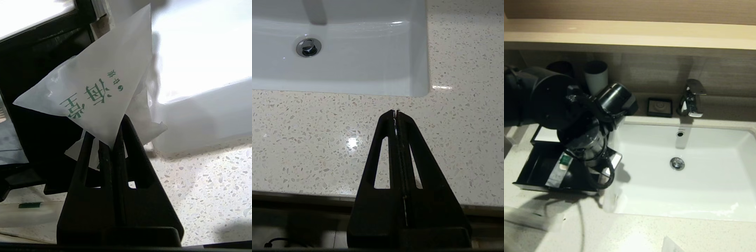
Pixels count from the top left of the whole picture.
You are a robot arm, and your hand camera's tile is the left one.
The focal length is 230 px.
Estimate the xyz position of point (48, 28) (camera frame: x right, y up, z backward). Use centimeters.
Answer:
(-4.1, 5.1, -11.4)

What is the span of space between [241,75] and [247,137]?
5.7 cm

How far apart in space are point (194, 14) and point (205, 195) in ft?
0.568

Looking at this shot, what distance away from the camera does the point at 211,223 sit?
26.9 cm

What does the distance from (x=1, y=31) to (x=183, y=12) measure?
5.10 inches

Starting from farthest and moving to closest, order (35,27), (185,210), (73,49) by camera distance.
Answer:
1. (185,210)
2. (73,49)
3. (35,27)

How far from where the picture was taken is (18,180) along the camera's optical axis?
0.205 metres

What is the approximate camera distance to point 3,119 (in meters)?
0.192

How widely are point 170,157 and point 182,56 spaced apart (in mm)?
95

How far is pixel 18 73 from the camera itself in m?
0.173

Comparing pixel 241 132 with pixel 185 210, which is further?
pixel 185 210

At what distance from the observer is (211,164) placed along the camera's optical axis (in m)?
0.232

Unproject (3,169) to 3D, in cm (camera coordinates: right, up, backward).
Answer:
(-12.8, -4.6, -22.1)

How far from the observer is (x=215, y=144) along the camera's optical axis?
0.223 m

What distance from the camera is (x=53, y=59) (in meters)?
0.169

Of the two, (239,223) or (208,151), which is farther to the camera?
(239,223)

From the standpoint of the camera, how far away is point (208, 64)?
7.58 inches
